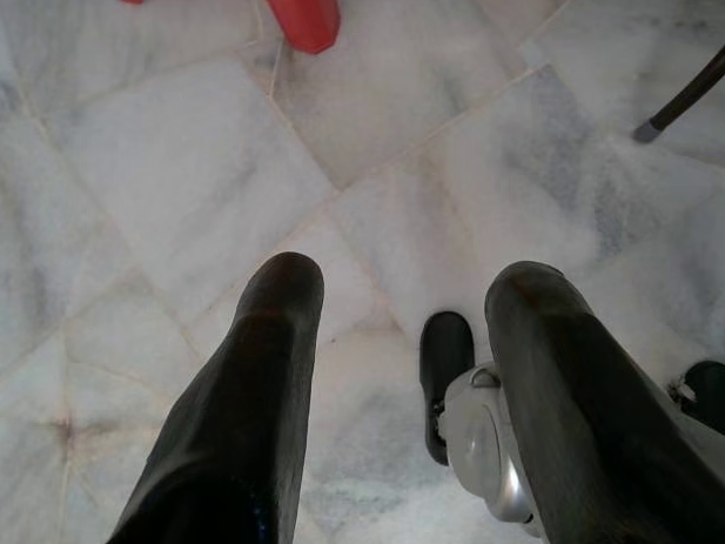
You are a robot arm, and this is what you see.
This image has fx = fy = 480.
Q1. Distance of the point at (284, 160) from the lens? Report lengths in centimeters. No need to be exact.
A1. Depth: 67 cm.

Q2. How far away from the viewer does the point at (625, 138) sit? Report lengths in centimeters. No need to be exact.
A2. Roughly 63 cm.

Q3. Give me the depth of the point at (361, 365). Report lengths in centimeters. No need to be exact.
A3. Roughly 65 cm.

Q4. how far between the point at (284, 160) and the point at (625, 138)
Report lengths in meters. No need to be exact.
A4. My estimate is 0.47 m.

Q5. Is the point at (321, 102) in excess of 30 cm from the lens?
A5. yes

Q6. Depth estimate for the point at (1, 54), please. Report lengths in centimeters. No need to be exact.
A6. The depth is 72 cm.

